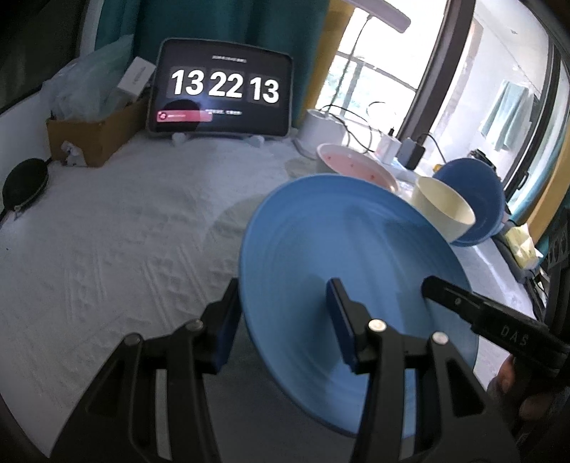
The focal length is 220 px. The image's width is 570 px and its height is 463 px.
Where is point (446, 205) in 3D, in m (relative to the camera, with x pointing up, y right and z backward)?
(0.045, 0.284, -0.305)

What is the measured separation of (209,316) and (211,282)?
7.5 centimetres

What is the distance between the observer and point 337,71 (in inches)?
59.40

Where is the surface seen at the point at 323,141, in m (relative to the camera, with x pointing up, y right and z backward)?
(0.167, 0.072, -0.380)

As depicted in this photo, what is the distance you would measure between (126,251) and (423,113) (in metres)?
0.718

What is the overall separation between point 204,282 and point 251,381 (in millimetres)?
80

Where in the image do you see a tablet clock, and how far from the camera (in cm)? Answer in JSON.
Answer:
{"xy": [223, 88], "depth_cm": 28.9}

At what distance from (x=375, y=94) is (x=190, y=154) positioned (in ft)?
6.879

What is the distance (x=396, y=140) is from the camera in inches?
15.05

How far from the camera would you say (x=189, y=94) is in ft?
0.877

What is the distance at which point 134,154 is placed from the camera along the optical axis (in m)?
0.238

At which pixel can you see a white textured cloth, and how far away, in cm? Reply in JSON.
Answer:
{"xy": [118, 227], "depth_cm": 15.7}

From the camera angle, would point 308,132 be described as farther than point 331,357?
Yes

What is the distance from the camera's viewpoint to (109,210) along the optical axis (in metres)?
0.165

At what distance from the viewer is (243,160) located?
0.959 feet

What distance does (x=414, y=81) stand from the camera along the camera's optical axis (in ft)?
4.995

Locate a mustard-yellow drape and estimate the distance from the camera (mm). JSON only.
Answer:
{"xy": [331, 51], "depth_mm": 306}

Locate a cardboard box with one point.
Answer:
[93,136]

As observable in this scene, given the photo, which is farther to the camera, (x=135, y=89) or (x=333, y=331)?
(x=135, y=89)

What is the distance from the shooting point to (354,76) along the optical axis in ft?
5.011

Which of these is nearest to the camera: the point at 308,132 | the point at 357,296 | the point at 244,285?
the point at 244,285
